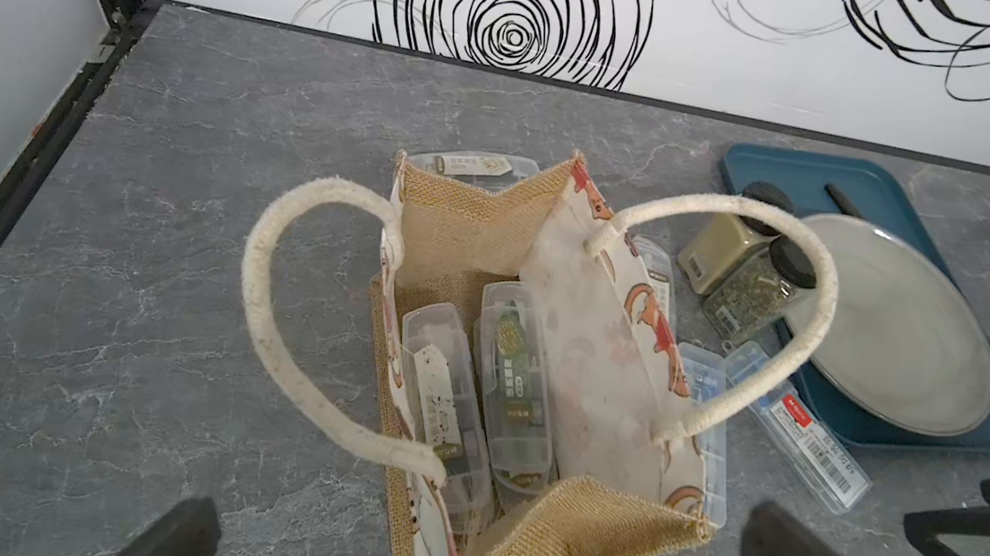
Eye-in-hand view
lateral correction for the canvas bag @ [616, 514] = right
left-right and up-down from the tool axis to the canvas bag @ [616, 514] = right: 6.4 cm, down: 14.5 cm
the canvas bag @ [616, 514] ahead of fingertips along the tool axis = 10.4 cm
